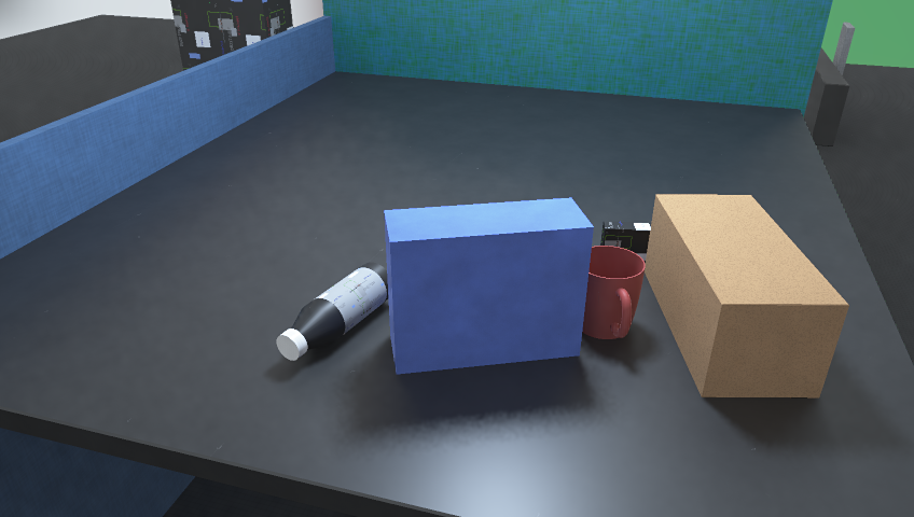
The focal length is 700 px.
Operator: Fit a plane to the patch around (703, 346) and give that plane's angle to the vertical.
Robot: about 0 deg
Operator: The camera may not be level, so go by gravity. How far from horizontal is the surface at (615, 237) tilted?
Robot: about 90 deg
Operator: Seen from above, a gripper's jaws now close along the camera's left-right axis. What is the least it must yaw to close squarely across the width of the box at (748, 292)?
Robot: about 0 deg
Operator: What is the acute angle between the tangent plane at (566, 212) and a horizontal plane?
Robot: about 0 deg
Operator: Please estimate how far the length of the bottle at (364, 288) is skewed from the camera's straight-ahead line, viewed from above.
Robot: about 30 deg
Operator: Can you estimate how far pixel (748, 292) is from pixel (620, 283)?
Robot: about 128 mm
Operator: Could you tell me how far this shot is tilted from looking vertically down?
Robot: about 61 deg
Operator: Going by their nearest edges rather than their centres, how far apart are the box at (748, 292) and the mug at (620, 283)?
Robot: about 37 mm
